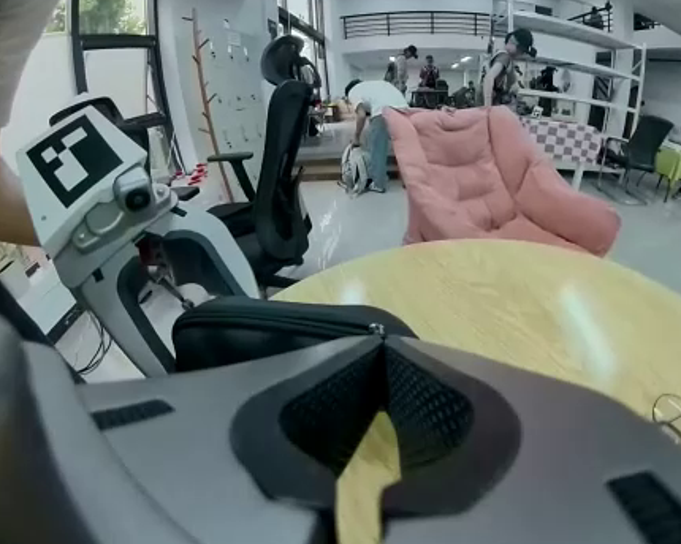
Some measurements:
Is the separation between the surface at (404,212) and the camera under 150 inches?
yep
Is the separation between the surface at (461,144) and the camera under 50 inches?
yep
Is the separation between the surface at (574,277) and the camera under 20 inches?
yep
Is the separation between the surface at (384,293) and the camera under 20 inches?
yep
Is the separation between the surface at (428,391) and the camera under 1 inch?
nope
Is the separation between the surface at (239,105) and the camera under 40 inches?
nope
